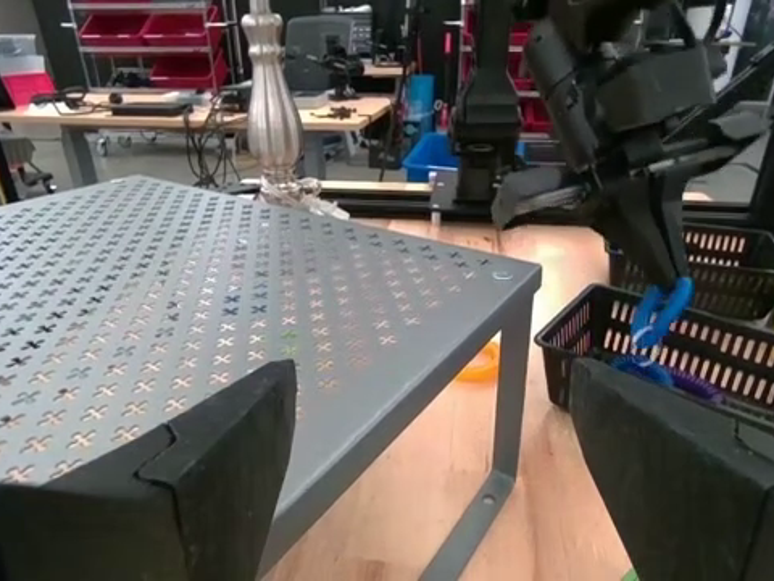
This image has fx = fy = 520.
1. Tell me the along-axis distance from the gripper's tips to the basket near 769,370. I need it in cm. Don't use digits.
Twenty-one centimetres.
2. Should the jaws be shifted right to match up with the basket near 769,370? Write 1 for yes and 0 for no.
1
